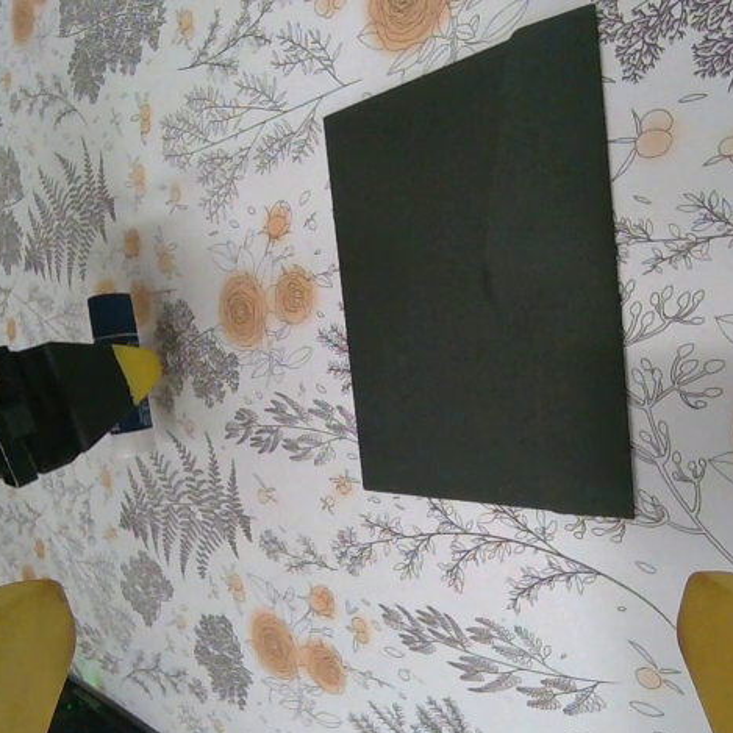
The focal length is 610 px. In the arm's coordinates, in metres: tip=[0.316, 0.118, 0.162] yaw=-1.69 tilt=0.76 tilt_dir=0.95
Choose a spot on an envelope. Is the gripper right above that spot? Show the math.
Envelope: at (469, 178)
Spot straight below the gripper: (652, 441)
Offset right in the image ≈ -0.068 m
Offset up in the image ≈ 0.097 m
Image right, in the arm's axes = (cos(yaw), sin(yaw)) = (cos(-1.69), sin(-1.69)) = (-0.119, -0.993)
Image up, in the arm's axes = (-sin(yaw), cos(yaw)) = (0.993, -0.119)
Move = offset right × image right + offset up × image up = -0.068 × (-0.119, -0.993) + 0.097 × (0.993, -0.119) = (0.104, 0.056) m
Goal = tip + move = (0.316, 0.118) + (0.104, 0.056) = (0.420, 0.174) m
Distance to move = √(0.104² + 0.056²) = 0.118 m
Lined up (within 0.02 m)? 0.118 ≥ 0.02, so no
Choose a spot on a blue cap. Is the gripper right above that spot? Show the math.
Blue cap: at (111, 313)
Spot straight below the gripper: (652, 441)
Offset right in the image ≈ -0.289 m
Offset up in the image ≈ 0.049 m
Image right, in the arm's axes = (cos(yaw), sin(yaw)) = (cos(-1.69), sin(-1.69)) = (-0.119, -0.993)
Image up, in the arm's axes = (-sin(yaw), cos(yaw)) = (0.993, -0.119)
Move = offset right × image right + offset up × image up = -0.289 × (-0.119, -0.993) + 0.049 × (0.993, -0.119) = (0.083, 0.281) m
Goal = tip + move = (0.316, 0.118) + (0.083, 0.281) = (0.399, 0.399) m
Distance to move = √(0.083² + 0.281²) = 0.293 m
Lined up (within 0.02 m)? 0.293 ≥ 0.02, so no
